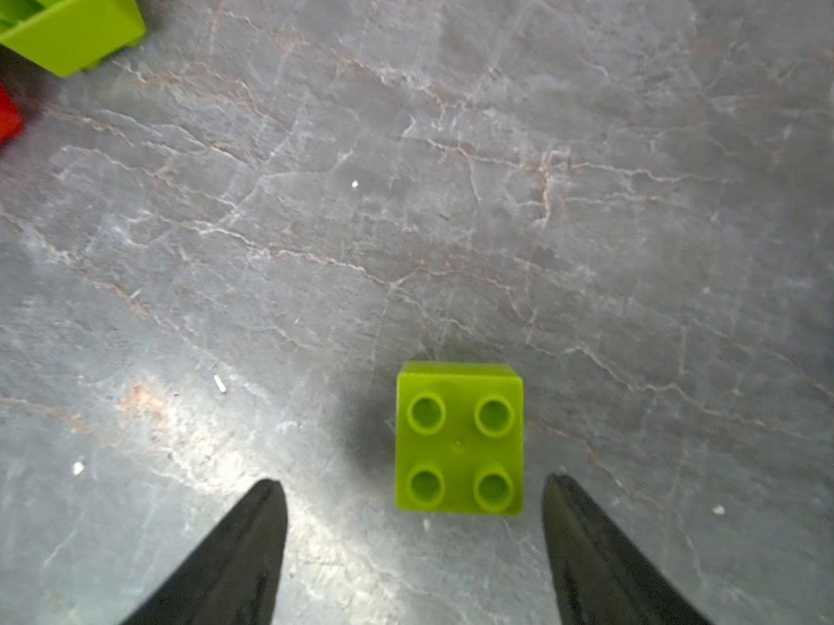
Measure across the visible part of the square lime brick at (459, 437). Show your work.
Real span ≈ 3.2 cm
Edges: (396, 436), (523, 439)
Span in the image = √((523 − 396)² + (439 − 436)²) = 127 px
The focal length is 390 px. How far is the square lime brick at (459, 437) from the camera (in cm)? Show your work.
Depth = focal length × real span / span in the image = 390 × 3.2 / 127 = 9.8 cm
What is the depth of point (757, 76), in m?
0.115
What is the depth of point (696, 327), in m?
0.113
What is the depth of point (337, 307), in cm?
12.1
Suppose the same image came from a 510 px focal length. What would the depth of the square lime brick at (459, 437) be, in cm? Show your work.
Depth = focal length × real span / span in the image = 510 × 3.2 / 127 = 12.9 cm
